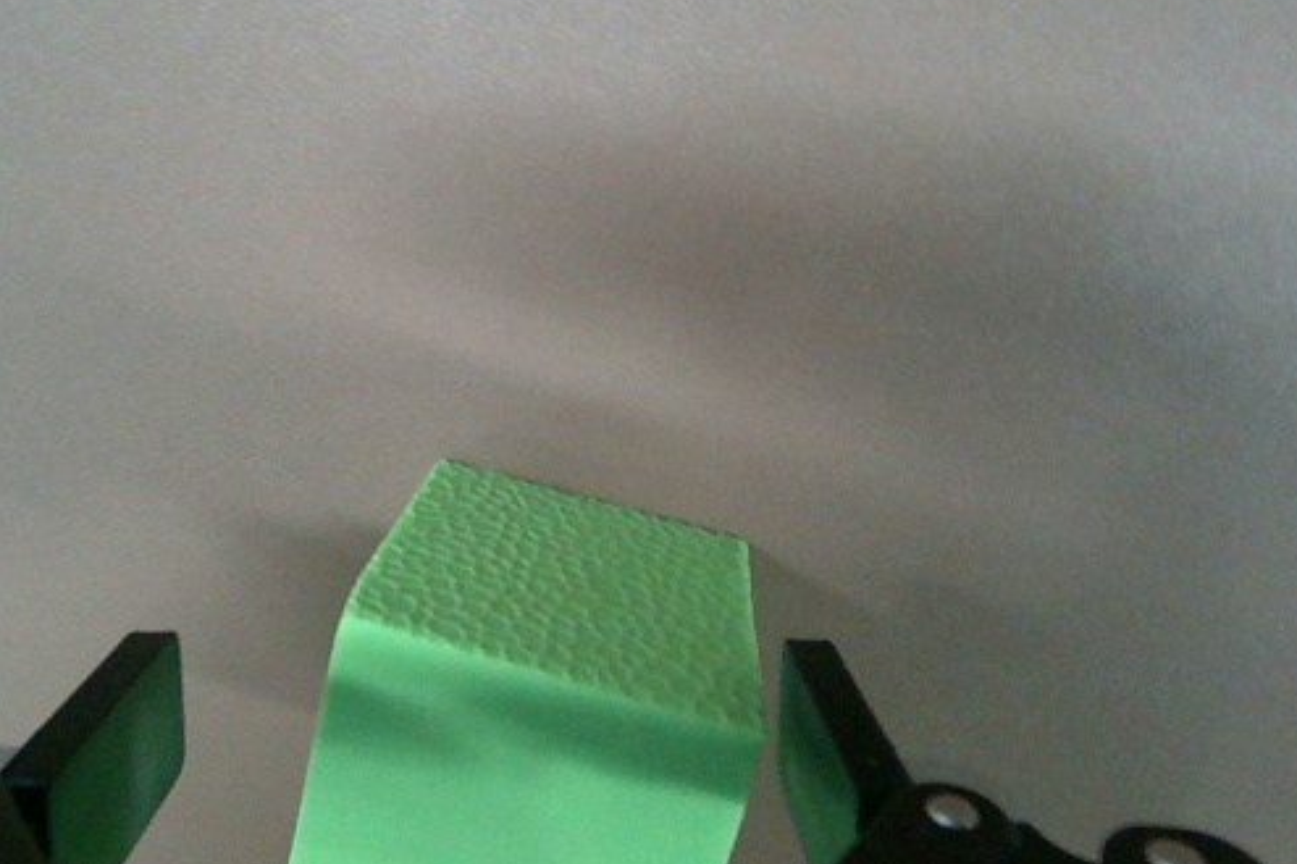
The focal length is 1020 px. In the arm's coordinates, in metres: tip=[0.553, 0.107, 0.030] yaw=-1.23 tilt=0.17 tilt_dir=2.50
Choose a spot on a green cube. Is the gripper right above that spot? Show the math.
Green cube: at (531, 715)
Spot straight below the gripper: (482, 690)
Offset right in the picture ≈ 0.014 m
Offset up in the picture ≈ 0.018 m, ignoring height (the point only appears below the landing spot because of the viewpoint)
Picture right, in the arm's axes = (cos(yaw), sin(yaw)) = (cos(-1.23), sin(-1.23)) = (0.334, -0.942)
Picture up, in the arm's axes = (-sin(yaw), cos(yaw)) = (0.942, 0.334)
Move = offset right · picture right + offset up · picture up = 0.014 · (0.334, -0.942) + 0.018 · (0.942, 0.334) = (0.022, -0.007) m
Goal = tip + move = (0.553, 0.107) + (0.022, -0.007) = (0.575, 0.100) m
Length of the move = √(0.022² + (-0.007)²) = 0.023 m
Lined up (within 0.02 m)? 0.023 ≥ 0.02, so no
